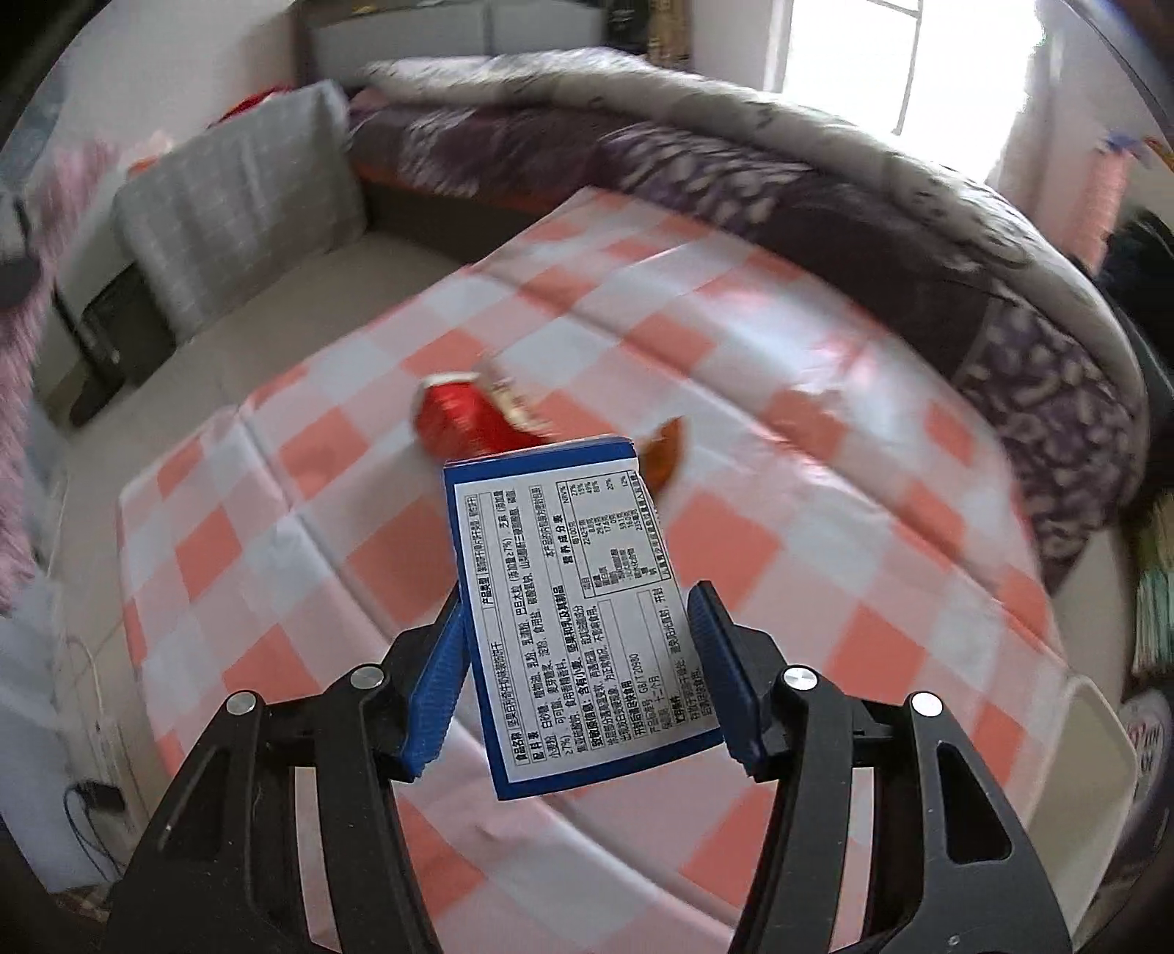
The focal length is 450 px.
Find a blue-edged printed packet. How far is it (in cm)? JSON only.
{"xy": [588, 677], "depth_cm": 9.6}
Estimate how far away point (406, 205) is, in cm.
90.0
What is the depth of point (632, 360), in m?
0.31
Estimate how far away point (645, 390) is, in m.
0.30
